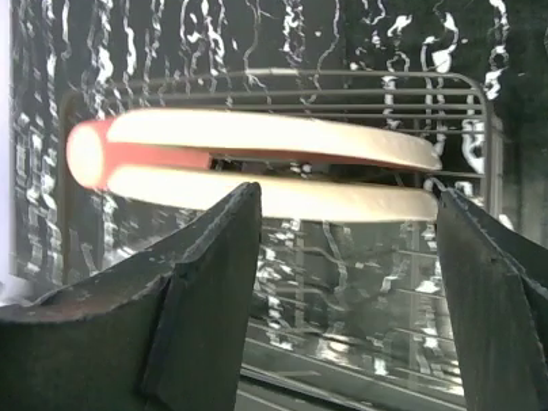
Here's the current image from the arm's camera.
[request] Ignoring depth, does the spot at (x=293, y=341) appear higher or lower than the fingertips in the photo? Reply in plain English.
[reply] In the photo, the spot at (x=293, y=341) appears lower than the fingertips.
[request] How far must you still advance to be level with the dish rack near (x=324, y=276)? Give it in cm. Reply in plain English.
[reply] To be level with the dish rack near (x=324, y=276), the gripper must still advance 11.9 cm.
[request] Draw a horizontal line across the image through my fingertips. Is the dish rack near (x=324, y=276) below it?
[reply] Yes.
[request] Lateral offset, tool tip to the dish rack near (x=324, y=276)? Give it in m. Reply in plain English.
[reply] The lateral move that lines the hand up with the dish rack near (x=324, y=276) is 0.020 m left.
